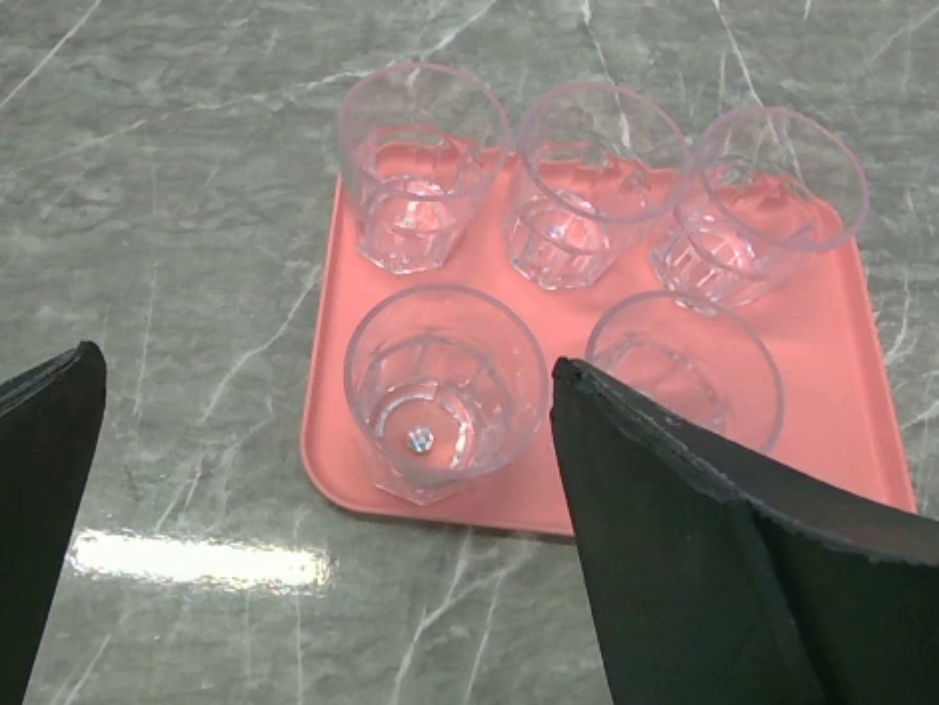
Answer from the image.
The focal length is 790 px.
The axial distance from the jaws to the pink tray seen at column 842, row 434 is 119 mm.
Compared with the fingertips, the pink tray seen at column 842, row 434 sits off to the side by 261 mm right.
